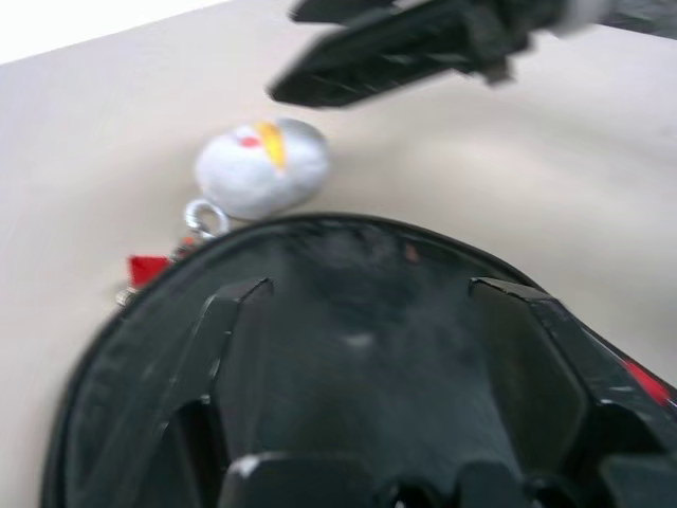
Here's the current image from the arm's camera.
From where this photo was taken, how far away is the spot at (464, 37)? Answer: approx. 0.149 m
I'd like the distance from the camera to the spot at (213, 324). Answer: approx. 0.073 m
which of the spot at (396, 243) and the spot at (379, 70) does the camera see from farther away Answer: the spot at (396, 243)
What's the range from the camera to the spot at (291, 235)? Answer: approx. 0.192 m
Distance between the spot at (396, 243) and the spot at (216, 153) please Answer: approx. 0.094 m
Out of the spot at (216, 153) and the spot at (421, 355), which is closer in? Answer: the spot at (421, 355)
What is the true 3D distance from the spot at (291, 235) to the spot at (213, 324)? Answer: approx. 0.121 m
